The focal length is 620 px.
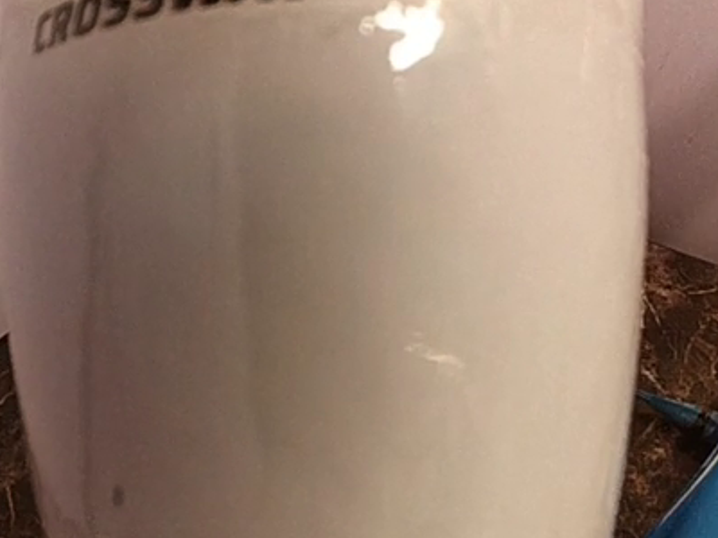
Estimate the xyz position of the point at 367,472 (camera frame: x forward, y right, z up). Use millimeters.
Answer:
(45, 1, -16)

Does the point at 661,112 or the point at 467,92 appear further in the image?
the point at 661,112

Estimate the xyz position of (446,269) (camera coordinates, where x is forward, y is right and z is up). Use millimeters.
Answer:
(46, 6, 0)

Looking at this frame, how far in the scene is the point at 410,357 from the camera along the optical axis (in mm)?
46

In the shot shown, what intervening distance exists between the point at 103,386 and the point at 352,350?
21mm

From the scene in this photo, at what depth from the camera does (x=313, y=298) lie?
44 mm

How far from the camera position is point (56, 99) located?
0.155ft

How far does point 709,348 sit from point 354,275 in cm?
56.4

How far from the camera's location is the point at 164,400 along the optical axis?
1.78 inches

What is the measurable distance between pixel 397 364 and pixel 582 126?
26 millimetres

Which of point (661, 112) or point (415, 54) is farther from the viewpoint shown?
point (661, 112)

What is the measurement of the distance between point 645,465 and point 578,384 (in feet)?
1.353

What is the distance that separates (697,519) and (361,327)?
36.8cm

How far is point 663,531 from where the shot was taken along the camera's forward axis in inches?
11.92

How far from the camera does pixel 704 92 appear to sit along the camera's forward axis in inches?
23.75

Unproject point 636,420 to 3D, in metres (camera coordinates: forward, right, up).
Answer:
(0.432, 0.215, -0.113)

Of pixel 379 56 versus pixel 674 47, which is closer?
pixel 379 56

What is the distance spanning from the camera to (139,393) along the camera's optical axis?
4.6cm

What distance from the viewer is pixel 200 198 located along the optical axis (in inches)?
1.73

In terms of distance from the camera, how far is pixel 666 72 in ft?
2.022

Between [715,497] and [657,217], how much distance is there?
460 millimetres
